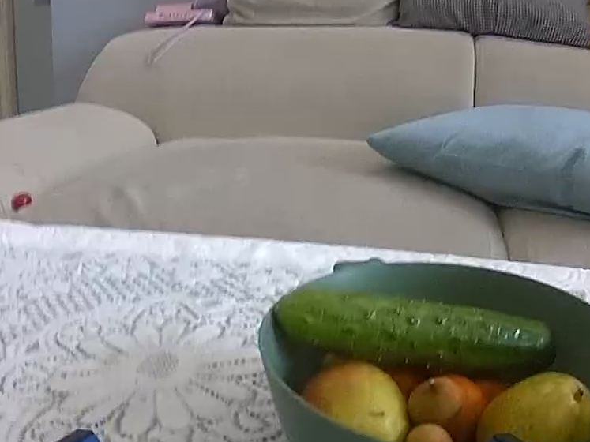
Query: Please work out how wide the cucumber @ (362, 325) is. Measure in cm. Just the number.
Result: 3.6
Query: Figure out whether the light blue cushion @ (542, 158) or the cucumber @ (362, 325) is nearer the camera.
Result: cucumber
